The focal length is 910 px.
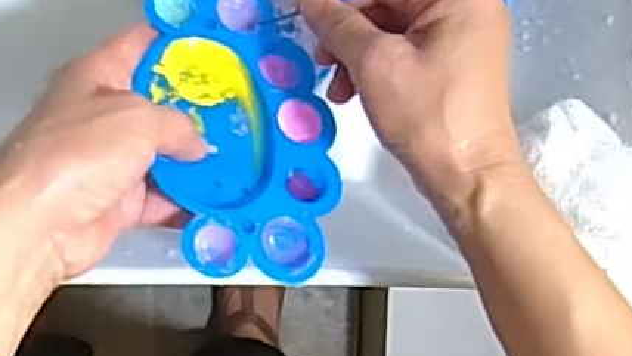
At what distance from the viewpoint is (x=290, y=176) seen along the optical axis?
0.43 meters

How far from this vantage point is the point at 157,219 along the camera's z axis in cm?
40.7

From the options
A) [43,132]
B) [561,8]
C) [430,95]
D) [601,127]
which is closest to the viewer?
[43,132]

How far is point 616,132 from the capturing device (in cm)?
48.9

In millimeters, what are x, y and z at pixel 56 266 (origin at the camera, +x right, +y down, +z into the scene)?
(-100, 34, 349)

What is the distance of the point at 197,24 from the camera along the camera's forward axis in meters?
0.44

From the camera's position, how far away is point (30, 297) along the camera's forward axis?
34.0 cm

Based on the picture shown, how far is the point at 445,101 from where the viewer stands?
379 millimetres

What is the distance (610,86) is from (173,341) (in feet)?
2.94

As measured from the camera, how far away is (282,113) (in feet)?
1.44

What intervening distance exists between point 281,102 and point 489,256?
13.0 centimetres

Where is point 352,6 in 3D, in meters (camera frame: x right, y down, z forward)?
(0.017, -0.080, 0.426)

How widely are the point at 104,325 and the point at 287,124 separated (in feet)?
2.96

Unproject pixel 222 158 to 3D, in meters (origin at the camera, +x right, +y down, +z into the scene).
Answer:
(-0.044, -0.009, 0.426)

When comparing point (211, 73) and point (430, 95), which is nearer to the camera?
point (430, 95)

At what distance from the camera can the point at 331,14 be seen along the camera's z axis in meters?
0.42

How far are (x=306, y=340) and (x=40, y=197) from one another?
0.97 m

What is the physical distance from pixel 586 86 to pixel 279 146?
18.8 centimetres

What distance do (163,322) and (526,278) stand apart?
3.206 feet

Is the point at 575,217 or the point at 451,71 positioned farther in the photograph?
the point at 575,217

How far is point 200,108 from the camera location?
431 mm

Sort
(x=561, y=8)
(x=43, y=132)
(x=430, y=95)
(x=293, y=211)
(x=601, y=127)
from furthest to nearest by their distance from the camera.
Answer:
(x=561, y=8)
(x=601, y=127)
(x=293, y=211)
(x=430, y=95)
(x=43, y=132)

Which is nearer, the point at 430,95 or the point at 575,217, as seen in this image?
the point at 430,95
